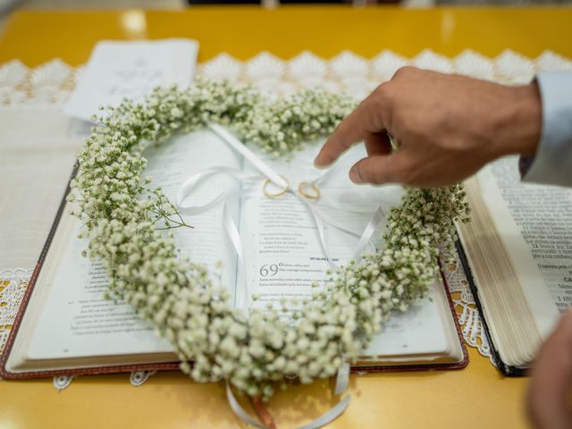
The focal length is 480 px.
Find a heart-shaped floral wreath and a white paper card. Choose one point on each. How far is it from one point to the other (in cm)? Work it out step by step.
Heart-shaped floral wreath: pixel (200, 290), depth ≈ 32.6 cm
White paper card: pixel (131, 73), depth ≈ 52.6 cm
Offset in the image plane ≈ 23.3 cm
Depth offset = 52.6 − 32.6 = 20.0 cm
Total distance = √(offset in the image plane² + depth offset²) = √(23.3² + 20.0²) = 30.7 cm
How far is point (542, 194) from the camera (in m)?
0.423
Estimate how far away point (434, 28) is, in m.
0.602
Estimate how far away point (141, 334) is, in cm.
33.8
